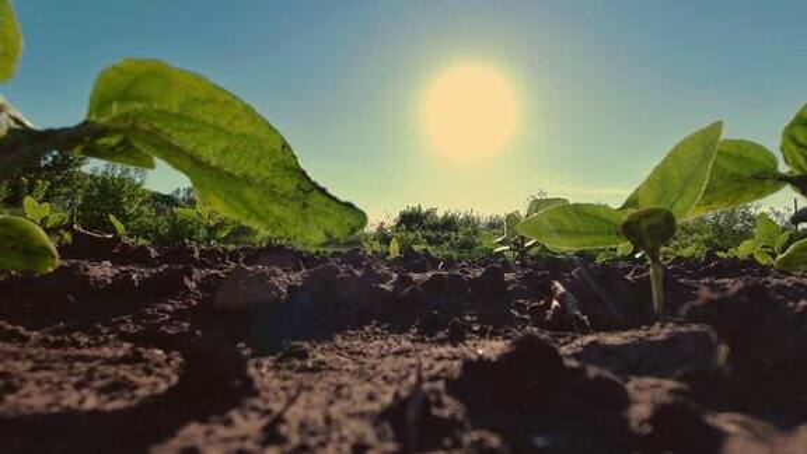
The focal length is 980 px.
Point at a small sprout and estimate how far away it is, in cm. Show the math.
Location: (652, 244)
Endpoints: (646, 209), (660, 311)
Apparent size = √((660 - 646)² + (311 - 209)²) = 103 px
True size ≈ 4.0 cm
Distance from the camera = focal length × true size / apparent size = 980 × 4.0 / 103 = 38.1 cm
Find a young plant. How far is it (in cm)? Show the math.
Location: (638, 209)
Endpoints: (551, 247), (716, 153)
Apparent size = √((716 - 551)² + (247 - 153)²) = 190 px
True size ≈ 7.4 cm
Distance from the camera = focal length × true size / apparent size = 980 × 7.4 / 190 = 38.2 cm
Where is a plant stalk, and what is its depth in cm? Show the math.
Location: (657, 285)
Endpoints: (656, 259), (659, 313)
Apparent size = √((659 - 656)² + (313 - 259)²) = 54 px
True size ≈ 2.1 cm
Distance from the camera = focal length × true size / apparent size = 980 × 2.1 / 54 = 38.1 cm
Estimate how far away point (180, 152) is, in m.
0.344
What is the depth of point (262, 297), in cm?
46.0
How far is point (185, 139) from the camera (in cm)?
34.2
